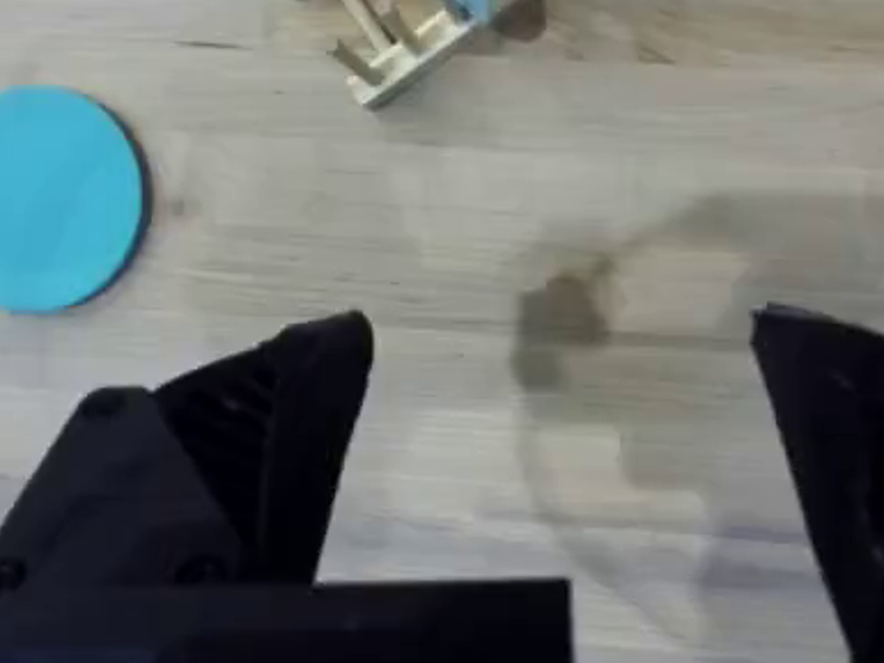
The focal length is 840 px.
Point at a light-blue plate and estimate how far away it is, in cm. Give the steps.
Pixel: (37, 173)
Opposite edges: (36, 88), (36, 310)
Apparent size = 310 − 88 = 222 px
Physical size ≈ 11.4 cm
Distance = focal length × physical size ÷ apparent size = 840 × 11.4 ÷ 222 = 43.1 cm
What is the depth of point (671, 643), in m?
0.40
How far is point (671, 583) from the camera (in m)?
0.40
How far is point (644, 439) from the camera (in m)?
0.41
